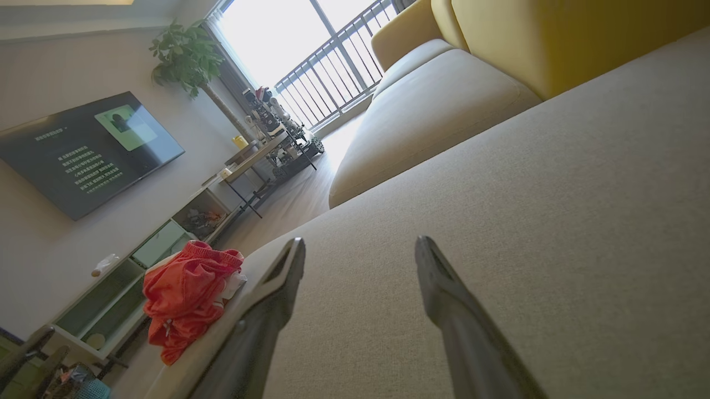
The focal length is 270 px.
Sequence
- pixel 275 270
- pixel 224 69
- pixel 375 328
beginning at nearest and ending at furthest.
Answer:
1. pixel 275 270
2. pixel 375 328
3. pixel 224 69

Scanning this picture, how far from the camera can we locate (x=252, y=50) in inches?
154.41

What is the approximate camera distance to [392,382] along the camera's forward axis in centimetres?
20.8

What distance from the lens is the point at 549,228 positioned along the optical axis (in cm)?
21.7

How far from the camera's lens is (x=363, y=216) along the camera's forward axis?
42.5 cm

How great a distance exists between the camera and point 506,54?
692 mm

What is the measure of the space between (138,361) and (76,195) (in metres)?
1.32

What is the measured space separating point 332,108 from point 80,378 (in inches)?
155.31

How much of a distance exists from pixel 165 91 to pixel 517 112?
12.241 ft

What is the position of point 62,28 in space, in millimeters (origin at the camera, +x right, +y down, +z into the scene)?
(-2666, -1764, 2282)

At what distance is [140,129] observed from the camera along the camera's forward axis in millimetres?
2556

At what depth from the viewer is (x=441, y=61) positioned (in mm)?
1233

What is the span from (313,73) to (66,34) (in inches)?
103.64

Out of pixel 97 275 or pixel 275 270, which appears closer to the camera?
pixel 275 270

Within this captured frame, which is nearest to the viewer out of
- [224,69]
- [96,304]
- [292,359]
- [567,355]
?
[567,355]

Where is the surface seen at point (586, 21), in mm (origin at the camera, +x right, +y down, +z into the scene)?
(383, -334, 430)

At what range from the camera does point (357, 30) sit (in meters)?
3.53

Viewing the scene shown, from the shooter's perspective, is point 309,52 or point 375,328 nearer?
point 375,328

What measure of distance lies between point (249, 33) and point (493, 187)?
4682 millimetres

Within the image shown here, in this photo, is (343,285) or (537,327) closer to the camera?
(537,327)

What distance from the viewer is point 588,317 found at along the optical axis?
0.530 feet

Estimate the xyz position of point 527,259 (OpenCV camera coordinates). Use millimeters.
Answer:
(133, 29, 209)

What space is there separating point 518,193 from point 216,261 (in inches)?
18.27
